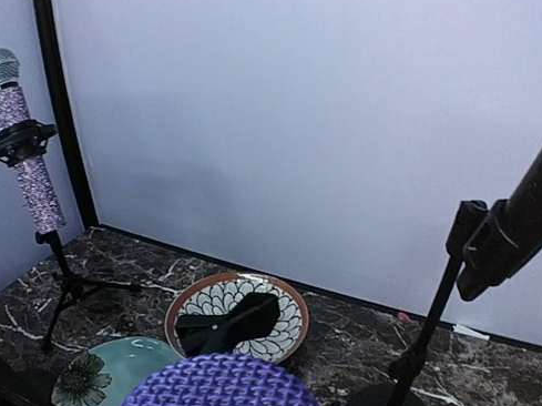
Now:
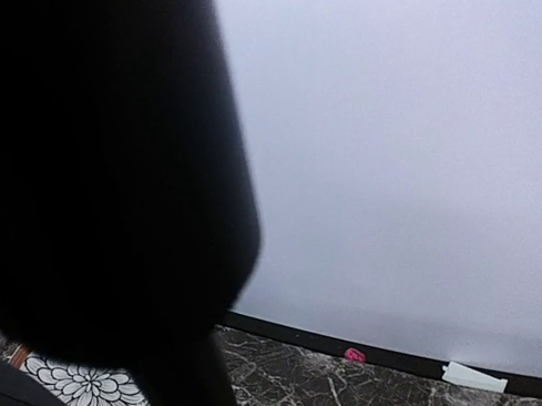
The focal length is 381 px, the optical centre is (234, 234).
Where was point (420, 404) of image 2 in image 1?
[445, 342]
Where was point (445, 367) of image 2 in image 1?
[454, 326]
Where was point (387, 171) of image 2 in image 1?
[445, 214]
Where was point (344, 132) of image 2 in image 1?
[429, 191]
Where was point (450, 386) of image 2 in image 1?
[460, 334]
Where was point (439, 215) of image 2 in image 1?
hidden
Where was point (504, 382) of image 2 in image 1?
[488, 336]
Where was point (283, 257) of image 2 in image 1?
[371, 253]
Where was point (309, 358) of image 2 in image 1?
[380, 316]
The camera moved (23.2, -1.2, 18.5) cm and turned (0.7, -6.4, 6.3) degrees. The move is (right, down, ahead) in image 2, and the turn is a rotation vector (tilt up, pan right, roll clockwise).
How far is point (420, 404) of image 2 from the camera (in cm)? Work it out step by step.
In image 1: (445, 342)
Lens distortion: too large to triangulate
Depth by eye ≈ 27.0 cm
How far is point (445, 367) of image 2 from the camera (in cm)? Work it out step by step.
In image 1: (454, 326)
Lens distortion: too large to triangulate
Depth by eye ≈ 30.2 cm
